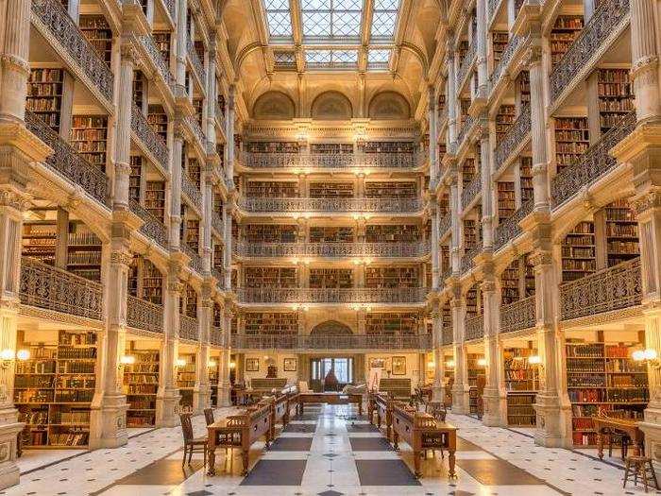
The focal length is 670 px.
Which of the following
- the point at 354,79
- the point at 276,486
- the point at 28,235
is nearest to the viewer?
the point at 276,486

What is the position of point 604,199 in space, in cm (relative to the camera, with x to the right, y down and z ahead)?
(418, -73, 1022)

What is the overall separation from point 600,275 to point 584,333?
86.1 inches

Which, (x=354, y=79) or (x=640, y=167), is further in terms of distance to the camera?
(x=354, y=79)

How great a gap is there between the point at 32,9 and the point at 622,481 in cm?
992

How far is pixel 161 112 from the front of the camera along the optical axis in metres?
17.6

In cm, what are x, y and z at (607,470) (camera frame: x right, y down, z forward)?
(377, 302, 912)

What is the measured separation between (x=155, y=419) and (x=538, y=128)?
34.6ft

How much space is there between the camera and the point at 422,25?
24922 mm

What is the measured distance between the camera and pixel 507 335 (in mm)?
15180

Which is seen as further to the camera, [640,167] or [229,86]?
[229,86]

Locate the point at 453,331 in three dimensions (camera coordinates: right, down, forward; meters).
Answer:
(3.83, 2.58, 20.83)

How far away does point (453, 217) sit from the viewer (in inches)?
841

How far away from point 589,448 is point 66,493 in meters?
8.47

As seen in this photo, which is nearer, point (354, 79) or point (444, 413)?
point (444, 413)

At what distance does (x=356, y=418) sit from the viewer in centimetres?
1841

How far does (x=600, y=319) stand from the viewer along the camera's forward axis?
10203 millimetres

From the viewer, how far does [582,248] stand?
13.0 m

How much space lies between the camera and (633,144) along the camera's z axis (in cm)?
816

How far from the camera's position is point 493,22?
16734 millimetres

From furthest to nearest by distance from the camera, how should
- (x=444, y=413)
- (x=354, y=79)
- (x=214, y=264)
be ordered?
(x=354, y=79)
(x=214, y=264)
(x=444, y=413)

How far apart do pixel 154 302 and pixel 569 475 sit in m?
11.2

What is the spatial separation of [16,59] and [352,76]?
22.7 metres
